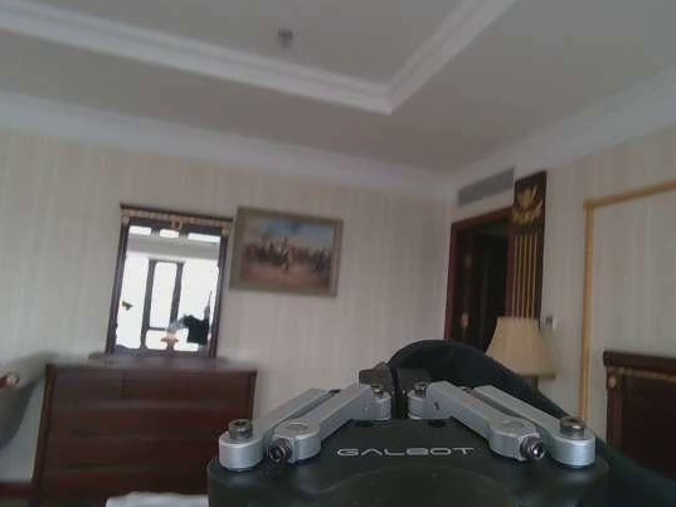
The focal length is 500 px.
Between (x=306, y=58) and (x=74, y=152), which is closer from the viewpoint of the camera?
(x=306, y=58)

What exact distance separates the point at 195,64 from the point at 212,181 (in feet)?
3.560

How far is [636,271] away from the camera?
232.8 cm

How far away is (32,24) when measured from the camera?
246.1 cm

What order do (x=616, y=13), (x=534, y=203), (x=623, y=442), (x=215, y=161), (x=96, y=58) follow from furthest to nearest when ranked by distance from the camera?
(x=215, y=161), (x=534, y=203), (x=96, y=58), (x=623, y=442), (x=616, y=13)

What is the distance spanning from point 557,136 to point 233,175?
2.222 metres

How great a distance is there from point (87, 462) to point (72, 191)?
1.712 metres

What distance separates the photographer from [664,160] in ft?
7.396

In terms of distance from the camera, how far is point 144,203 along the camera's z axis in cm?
349.0

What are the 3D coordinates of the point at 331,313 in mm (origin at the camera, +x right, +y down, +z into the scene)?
(-45, 464, 3805)

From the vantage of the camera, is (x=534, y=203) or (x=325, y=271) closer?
(x=534, y=203)

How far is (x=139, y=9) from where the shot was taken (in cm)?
239.4

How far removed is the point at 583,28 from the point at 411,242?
2.256 metres

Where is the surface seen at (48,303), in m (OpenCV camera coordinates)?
(-1.859, 0.325, 3.261)

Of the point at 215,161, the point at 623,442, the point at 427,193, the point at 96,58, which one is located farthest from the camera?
the point at 427,193

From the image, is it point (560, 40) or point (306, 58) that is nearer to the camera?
point (560, 40)

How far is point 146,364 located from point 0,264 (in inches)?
45.24

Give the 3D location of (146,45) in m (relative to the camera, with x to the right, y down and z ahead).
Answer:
(-0.980, -1.067, 2.606)

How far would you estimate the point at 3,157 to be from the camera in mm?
3265

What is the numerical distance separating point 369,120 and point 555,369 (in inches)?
73.78

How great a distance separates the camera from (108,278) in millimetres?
3377

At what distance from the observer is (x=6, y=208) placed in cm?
324.6

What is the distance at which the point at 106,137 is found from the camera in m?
3.442
